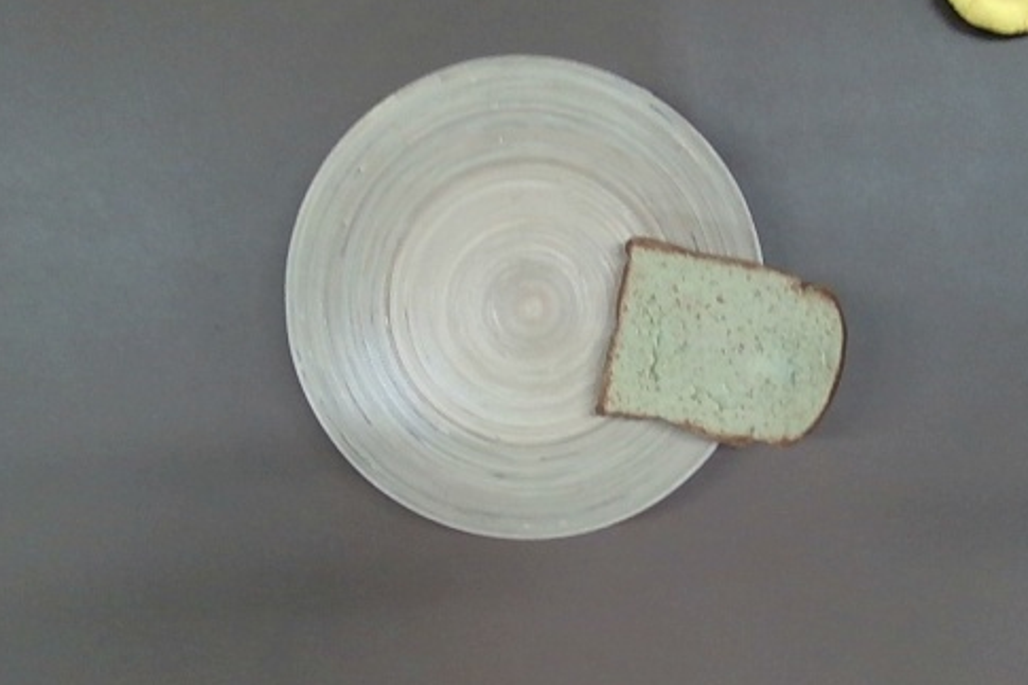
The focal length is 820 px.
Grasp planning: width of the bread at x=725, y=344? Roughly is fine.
5 in
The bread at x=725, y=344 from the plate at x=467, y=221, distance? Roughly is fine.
7 in
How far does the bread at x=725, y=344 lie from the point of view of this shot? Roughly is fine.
20 in
